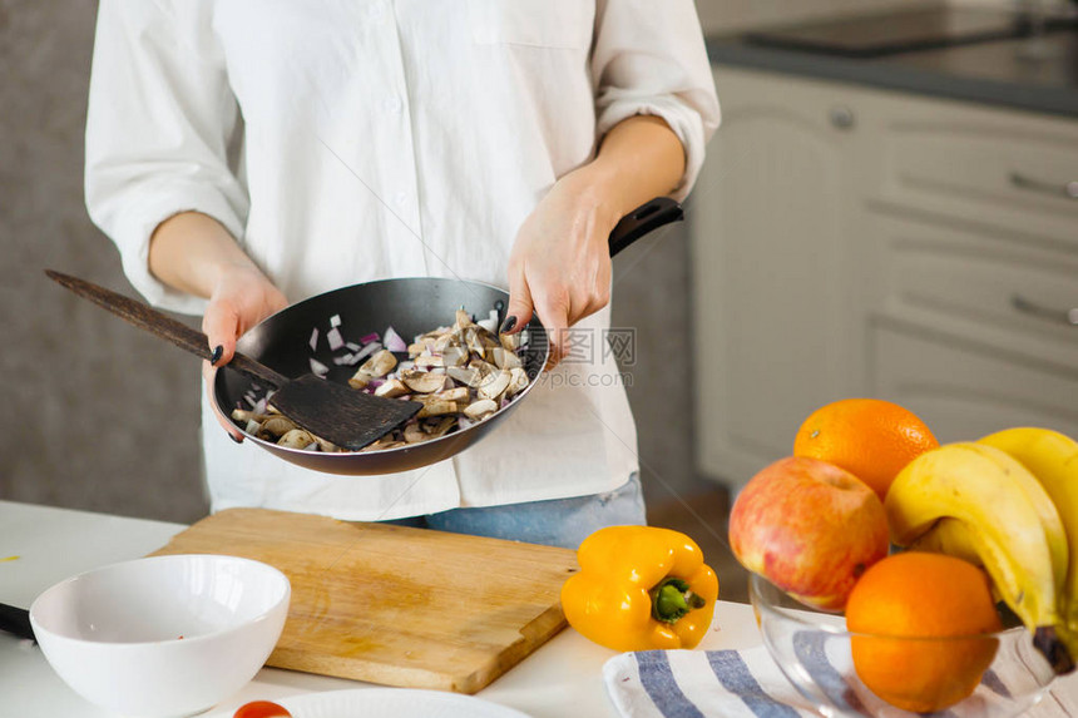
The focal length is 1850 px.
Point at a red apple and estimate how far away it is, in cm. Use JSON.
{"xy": [809, 529], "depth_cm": 95.5}
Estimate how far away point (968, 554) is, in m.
0.955
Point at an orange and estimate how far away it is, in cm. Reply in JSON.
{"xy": [921, 629], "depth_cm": 92.2}
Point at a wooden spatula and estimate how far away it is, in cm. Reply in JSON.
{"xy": [290, 394], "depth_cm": 124.3}
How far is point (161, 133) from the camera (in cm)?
145.3
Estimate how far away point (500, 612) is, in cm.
117.8
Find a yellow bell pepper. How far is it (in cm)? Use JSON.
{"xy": [641, 589], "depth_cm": 113.6}
